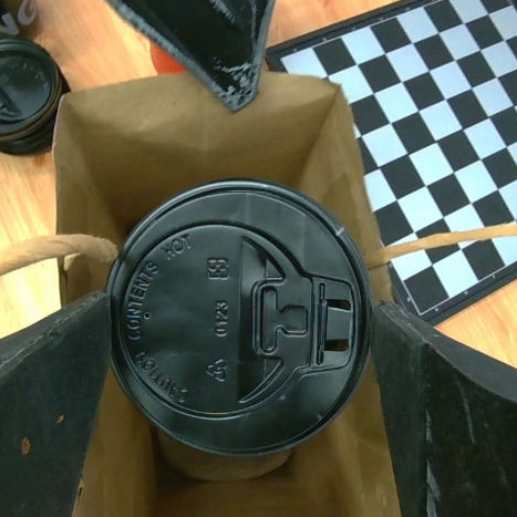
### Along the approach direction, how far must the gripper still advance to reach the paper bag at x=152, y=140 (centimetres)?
8.9 centimeters

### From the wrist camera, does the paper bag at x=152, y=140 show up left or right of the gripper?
Left

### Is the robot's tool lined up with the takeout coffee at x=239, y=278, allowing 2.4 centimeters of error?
Yes

